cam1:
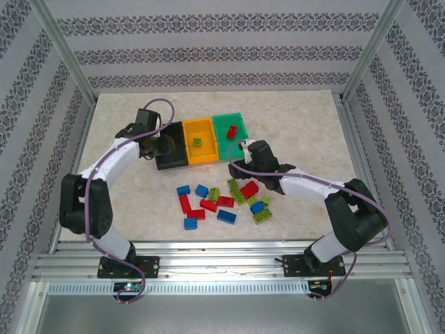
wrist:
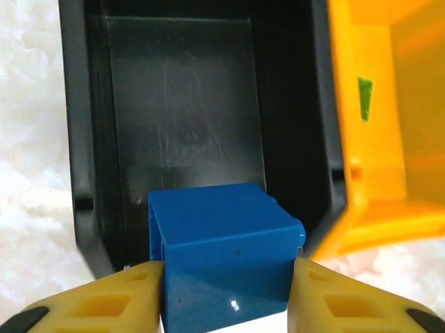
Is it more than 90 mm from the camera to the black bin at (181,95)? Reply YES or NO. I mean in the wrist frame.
YES
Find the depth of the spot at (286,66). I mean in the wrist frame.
170 mm
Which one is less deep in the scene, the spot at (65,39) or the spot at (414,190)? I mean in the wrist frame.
The spot at (65,39)
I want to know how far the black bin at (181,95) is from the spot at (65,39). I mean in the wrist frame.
93 mm
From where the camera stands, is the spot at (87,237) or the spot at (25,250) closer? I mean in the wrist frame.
The spot at (87,237)
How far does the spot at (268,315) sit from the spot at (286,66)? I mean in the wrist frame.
131 mm
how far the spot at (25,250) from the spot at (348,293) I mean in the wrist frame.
186 mm
